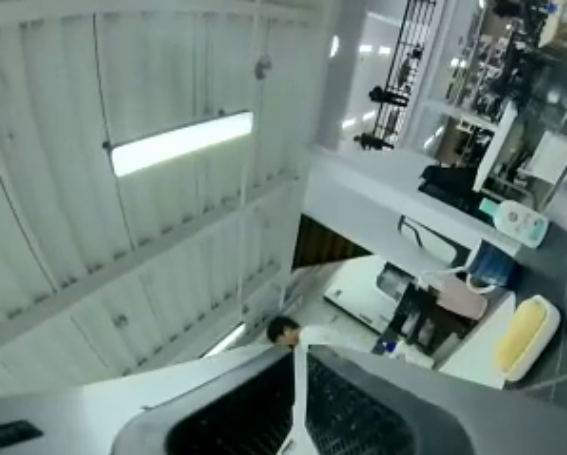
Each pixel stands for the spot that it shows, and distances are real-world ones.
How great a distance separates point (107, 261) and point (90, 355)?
3.657 feet

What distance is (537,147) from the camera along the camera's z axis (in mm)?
1659

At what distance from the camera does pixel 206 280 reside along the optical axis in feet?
11.437

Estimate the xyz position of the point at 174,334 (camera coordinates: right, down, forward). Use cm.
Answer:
(-138.6, 135.7, 346.4)

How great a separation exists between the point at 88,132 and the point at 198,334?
2842mm

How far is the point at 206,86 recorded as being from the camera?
6.839ft

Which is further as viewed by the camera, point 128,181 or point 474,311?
point 128,181

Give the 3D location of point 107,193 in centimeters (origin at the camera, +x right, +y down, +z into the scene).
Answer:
(-126.9, -23.0, 189.7)

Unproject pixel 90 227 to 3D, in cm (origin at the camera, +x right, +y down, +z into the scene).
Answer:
(-141.4, 1.8, 190.8)

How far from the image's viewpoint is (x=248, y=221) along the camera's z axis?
139.96 inches

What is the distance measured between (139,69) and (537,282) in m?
2.132

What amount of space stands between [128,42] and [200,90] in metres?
0.691

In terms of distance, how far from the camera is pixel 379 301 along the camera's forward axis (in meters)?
4.785

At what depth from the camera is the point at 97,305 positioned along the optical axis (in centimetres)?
229.3

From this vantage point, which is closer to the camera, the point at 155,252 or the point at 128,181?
the point at 128,181

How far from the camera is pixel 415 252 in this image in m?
3.322

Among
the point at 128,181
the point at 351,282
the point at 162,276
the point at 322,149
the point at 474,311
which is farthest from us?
the point at 351,282

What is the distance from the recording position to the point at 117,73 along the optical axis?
150.6 cm

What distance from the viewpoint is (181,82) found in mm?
1900

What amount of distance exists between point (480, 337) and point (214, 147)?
244.5cm

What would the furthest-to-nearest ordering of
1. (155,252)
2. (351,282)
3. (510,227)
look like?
(351,282), (155,252), (510,227)

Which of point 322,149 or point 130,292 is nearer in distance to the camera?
point 130,292

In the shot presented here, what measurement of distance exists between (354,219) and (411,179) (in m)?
0.927
